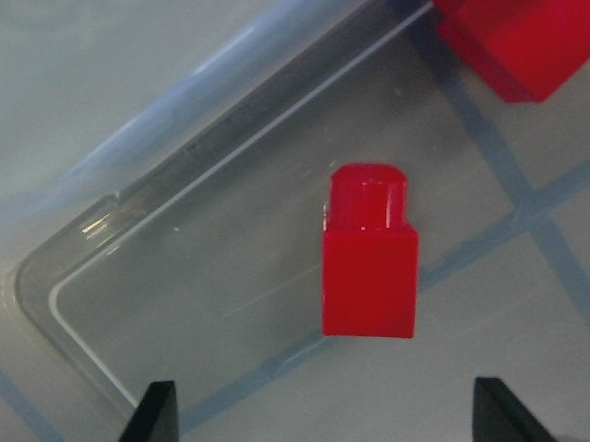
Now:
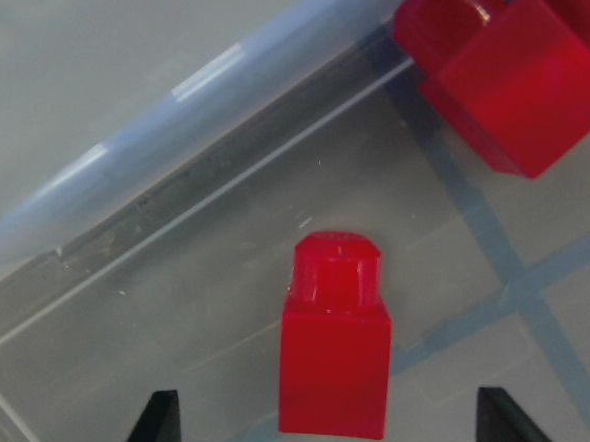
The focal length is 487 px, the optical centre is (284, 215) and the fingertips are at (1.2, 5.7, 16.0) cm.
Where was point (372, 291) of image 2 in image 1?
[399, 213]
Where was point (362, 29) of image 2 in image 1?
out of view
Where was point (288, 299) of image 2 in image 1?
[327, 222]
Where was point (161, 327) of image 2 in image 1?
[211, 258]
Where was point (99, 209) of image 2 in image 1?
[155, 154]
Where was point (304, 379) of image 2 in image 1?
[344, 287]
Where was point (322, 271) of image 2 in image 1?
[356, 195]
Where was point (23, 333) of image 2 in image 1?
[89, 270]
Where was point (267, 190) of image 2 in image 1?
[301, 131]
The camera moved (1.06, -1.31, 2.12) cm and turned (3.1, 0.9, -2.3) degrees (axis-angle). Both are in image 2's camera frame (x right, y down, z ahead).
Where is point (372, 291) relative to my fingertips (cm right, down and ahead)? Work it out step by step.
In image 1: (399, 213)
Lens distortion: small
Corrected for the turn = (399, 213) rotated by (-3.1, -0.9, 2.3) degrees = (391, 244)
Disparity in y = 244 − 291 = -47 px
Pixels from centre = 244 − 215 = 29 px
Depth = (focal length × move down − pixels from centre × move ahead) / disparity = (487 × (-1.31) − 29 × 2.12) / (-47) = (-637.97 − 61.48) / (-47) = -699.45 / (-47) = 14.9 cm
Right of the camera = (x − centre x) × depth / focal length = (372 − 284) × 14.9 / 487 = 2.7 cm
Down from the camera = (y − centre y) × depth / focal length = (291 − 215) × 14.9 / 487 = 2.3 cm
Offset = (right, down, depth) − fingertips = (2.7, 2.3, 14.9) − (1.2, 5.7, 16.0) = (1.5, -3.4, -1.1) cm
Between the fingers? no
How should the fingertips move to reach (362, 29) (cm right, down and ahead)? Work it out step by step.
In image 1: out of view, so can't triangulate
Estimated depth ≈ 14.5 cm
Right of the camera = (x − centre x) × depth / focal length = (362 − 284) × 14.5 / 487 = 2.3 cm
Down from the camera = (y − centre y) × depth / focal length = (29 − 215) × 14.5 / 487 = -5.5 cm
Offset = (right, down, depth) − fingertips = (2.3, -5.5, 14.5) − (1.2, 5.7, 16.0) = (1.1, -11.2, -1.5) cm
Between the fingers? no
